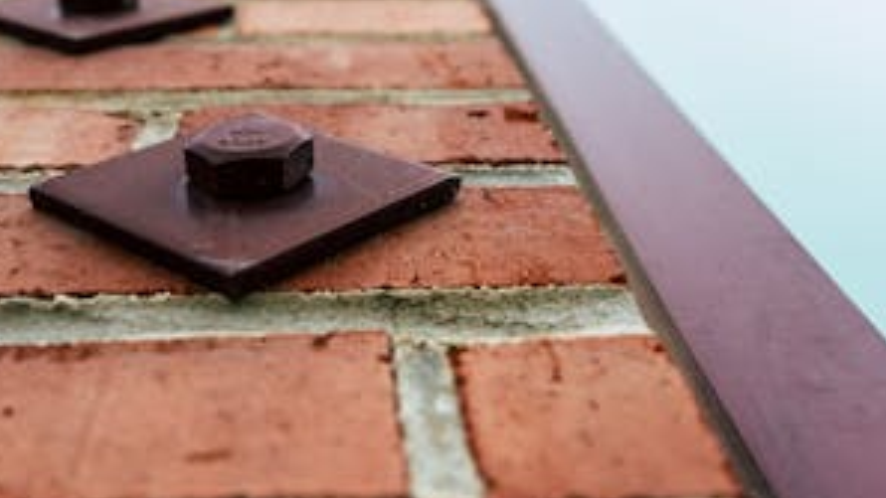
**Question:** Compute the depth of the red brick @ (88, 260) in camera coordinates. Use cm. Number only.
**Answer:** 30.8

**Question:** At what distance from the camera does the bolt @ (249, 156) appear, in cm? Number only.
**Answer:** 31.0

**Question:** How much farther away does the square metal plate @ (243, 225) sit than pixel (487, 395), in cm? Number only.
**Answer:** 4.1

